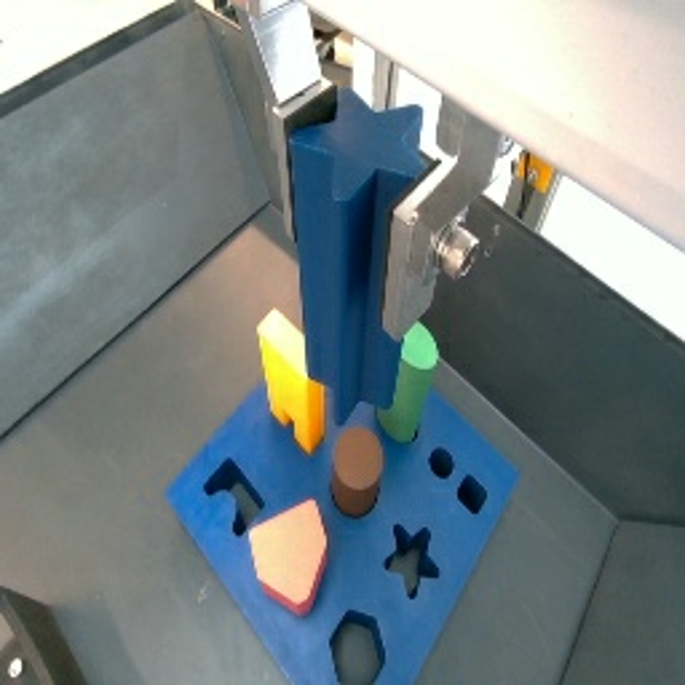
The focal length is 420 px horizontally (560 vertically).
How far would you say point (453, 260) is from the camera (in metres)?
0.105

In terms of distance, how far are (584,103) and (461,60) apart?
21 mm

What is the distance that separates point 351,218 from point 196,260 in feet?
1.538

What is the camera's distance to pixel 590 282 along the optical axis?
34.6 centimetres

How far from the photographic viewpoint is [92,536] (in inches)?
15.74

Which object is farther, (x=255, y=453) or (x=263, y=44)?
(x=255, y=453)

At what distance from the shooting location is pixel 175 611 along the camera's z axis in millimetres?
374

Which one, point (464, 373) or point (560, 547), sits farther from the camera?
point (464, 373)

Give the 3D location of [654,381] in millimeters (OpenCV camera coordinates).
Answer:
(260, 24, 336)

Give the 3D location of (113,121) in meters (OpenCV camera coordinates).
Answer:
(-0.263, -0.197, 0.492)

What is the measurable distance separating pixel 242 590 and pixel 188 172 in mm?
392

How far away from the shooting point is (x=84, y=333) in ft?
1.571

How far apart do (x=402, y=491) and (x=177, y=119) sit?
43.7 centimetres

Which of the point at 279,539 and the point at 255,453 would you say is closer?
the point at 279,539

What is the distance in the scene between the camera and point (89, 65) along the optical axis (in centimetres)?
48.1

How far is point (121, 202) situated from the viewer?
1.636 feet

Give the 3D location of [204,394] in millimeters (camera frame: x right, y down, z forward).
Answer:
(-146, 44, 467)

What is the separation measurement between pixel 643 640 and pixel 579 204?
0.340 meters

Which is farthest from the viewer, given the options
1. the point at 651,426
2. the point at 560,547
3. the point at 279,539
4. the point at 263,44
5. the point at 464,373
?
the point at 464,373

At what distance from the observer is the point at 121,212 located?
49.9 cm

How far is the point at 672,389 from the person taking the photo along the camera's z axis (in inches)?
12.93

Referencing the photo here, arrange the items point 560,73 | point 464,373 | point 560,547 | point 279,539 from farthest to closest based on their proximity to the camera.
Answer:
1. point 464,373
2. point 560,547
3. point 279,539
4. point 560,73

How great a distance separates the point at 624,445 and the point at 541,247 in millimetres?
158
